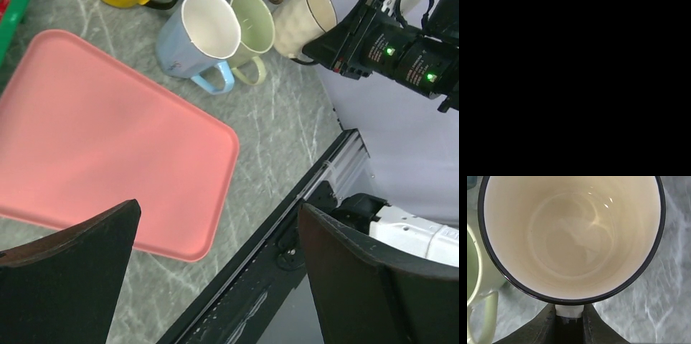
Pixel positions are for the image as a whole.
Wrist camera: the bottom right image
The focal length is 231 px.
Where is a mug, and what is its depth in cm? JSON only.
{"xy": [571, 213], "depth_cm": 14.9}
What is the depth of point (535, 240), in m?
0.147
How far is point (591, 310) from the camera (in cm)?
11.7
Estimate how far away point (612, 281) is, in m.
0.117
